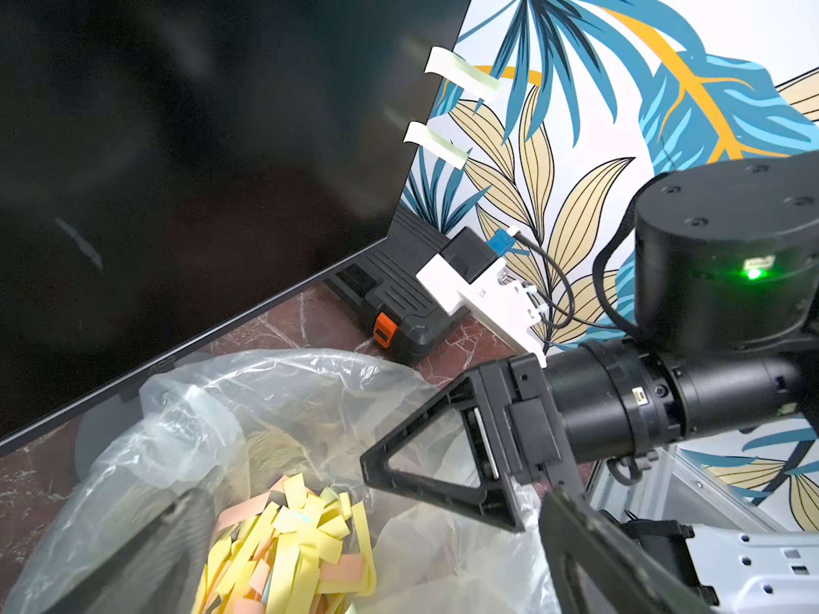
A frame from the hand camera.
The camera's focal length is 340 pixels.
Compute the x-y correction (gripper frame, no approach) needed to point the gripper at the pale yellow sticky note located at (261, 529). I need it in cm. left: 9.0, then down: 18.3
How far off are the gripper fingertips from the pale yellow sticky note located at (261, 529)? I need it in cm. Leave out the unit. 22.9
